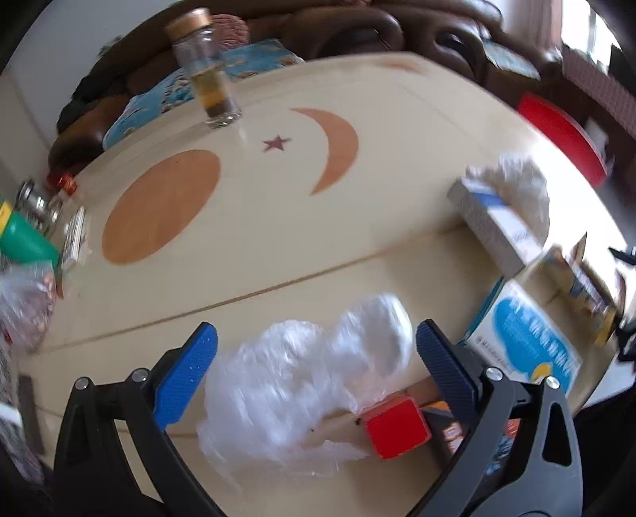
The distance between the lens and the small red box at column 395, row 429 is 9.8 centimeters.
The nearer to the camera, of the spot at pixel column 410, row 81 and the spot at pixel column 218, row 288, is the spot at pixel column 218, row 288.
Judging by eye, the spot at pixel column 151, row 175 is 29.9 centimeters from the camera.
